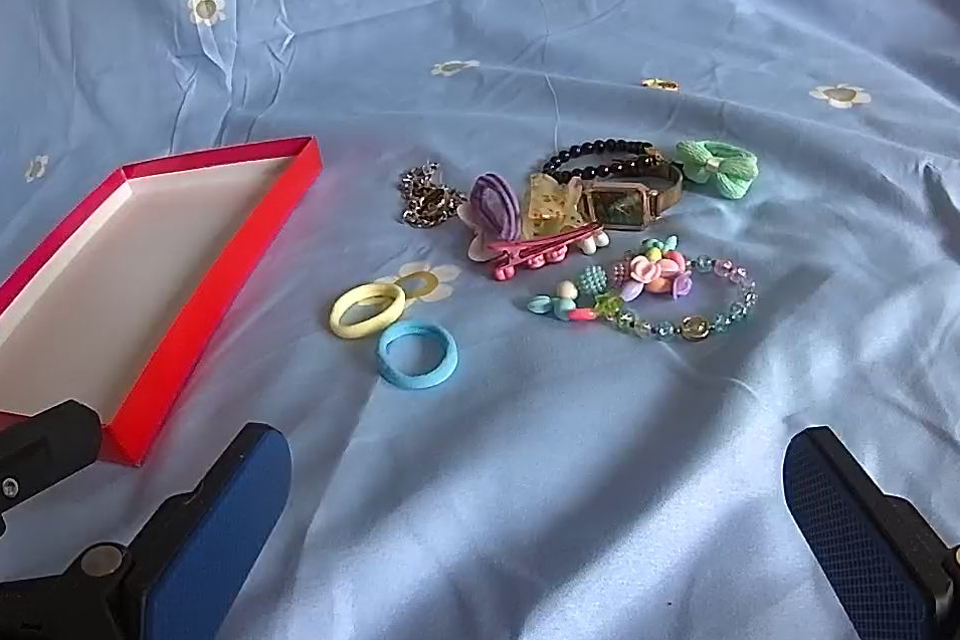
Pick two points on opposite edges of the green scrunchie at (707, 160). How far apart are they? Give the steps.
True size: about 4.5 cm
Edges: (676, 150), (753, 180)
Size in pixels = sqrt((753 - 676)^2 + (180 - 150)^2) = 83 px
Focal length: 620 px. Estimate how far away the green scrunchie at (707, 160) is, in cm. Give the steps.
Distance from the camera = focal length * true size / size in pixels = 620 * 4.5 / 83 = 33.6 cm
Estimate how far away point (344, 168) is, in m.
0.449
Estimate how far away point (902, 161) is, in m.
0.299
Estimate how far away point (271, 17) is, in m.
0.624
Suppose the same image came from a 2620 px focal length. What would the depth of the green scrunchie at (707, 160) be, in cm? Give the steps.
Distance from the camera = focal length * true size / size in pixels = 2620 * 4.5 / 83 = 142.0 cm
